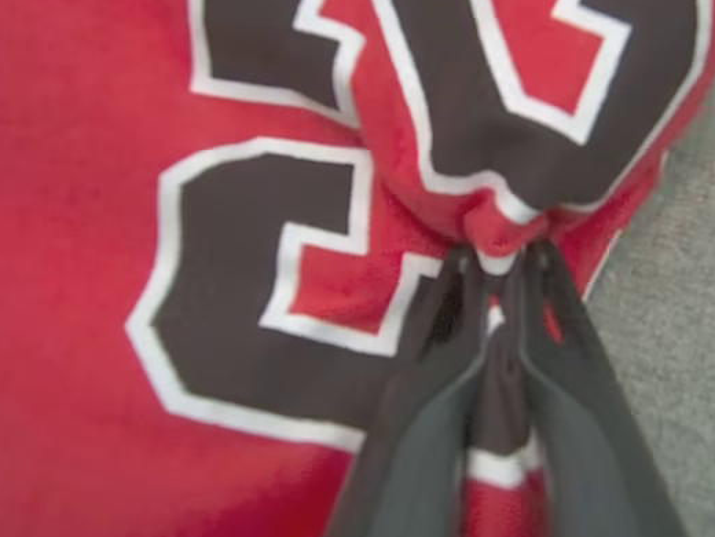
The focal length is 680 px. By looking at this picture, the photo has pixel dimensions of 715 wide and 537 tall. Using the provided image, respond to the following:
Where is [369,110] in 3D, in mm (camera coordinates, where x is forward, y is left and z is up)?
(92, -1, 21)

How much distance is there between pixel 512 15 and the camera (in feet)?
0.277

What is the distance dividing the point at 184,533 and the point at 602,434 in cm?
5.3

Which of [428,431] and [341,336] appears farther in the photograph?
[341,336]

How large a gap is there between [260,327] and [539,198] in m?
0.041

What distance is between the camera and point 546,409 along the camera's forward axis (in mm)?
70

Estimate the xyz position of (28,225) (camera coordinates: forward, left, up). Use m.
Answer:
(0.106, 0.047, 0.007)

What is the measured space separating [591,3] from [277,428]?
0.067m

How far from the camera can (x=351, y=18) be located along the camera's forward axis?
0.093 m

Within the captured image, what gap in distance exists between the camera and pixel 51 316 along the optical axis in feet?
0.331

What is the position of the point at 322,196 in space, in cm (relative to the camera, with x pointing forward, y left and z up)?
(9.9, 0.5, 1.0)

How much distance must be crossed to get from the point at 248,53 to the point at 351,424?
5.5 centimetres

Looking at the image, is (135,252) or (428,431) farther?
(135,252)

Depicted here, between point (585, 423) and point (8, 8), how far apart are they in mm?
101

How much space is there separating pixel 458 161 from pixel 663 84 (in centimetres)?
2.9

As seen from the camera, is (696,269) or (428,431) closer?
(428,431)

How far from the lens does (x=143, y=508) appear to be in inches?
3.55

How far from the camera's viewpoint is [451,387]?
0.076m

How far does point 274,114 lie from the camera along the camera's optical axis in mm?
103

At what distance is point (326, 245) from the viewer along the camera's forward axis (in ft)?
0.318

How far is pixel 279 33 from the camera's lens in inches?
3.80
